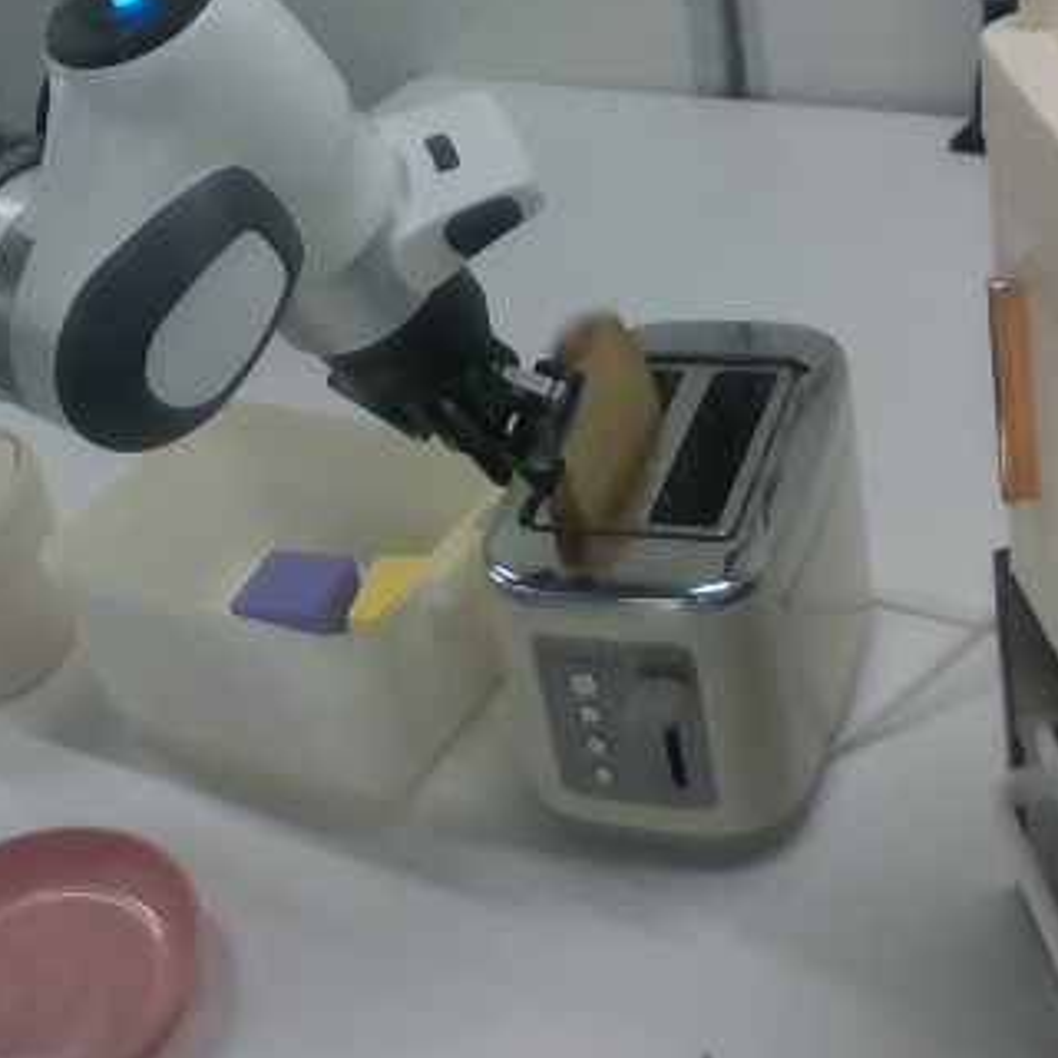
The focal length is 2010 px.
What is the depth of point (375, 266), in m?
0.79
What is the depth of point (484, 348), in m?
0.87
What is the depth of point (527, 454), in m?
0.93
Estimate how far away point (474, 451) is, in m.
0.96
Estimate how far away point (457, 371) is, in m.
0.86
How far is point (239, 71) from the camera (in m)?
0.71
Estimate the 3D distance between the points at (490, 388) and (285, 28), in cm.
21.2
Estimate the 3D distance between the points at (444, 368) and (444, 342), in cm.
1.4
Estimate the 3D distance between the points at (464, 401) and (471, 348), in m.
0.04
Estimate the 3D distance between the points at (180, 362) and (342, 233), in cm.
9.7
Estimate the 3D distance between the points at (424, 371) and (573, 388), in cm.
7.3
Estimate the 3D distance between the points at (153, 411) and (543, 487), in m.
0.29
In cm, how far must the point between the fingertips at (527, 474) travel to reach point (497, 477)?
1.5
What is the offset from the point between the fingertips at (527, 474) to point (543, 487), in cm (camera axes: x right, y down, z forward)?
0.6, 0.6, -1.9
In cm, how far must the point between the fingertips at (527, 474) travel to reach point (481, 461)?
2.9
